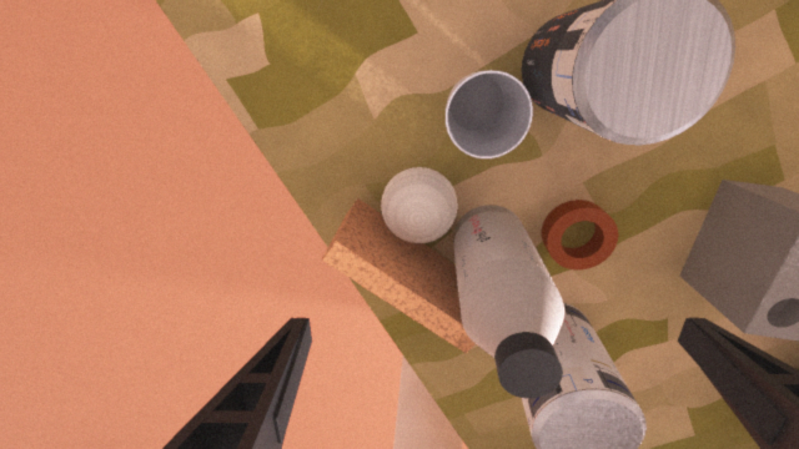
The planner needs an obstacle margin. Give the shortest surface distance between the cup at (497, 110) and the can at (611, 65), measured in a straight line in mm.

10 mm

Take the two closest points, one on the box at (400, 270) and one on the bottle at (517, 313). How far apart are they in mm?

7 mm

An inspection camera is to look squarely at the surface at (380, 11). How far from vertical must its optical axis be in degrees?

0°

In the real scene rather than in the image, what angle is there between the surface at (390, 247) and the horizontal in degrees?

90°

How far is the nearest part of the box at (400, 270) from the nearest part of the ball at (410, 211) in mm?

5 mm

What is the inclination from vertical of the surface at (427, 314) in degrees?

90°

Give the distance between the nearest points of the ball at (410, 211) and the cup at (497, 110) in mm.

31 mm

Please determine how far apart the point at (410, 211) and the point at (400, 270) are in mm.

41 mm

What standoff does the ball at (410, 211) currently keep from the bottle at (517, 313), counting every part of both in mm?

11 mm

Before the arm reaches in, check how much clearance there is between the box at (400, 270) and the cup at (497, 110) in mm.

90 mm

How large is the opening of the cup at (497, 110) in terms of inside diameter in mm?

47 mm

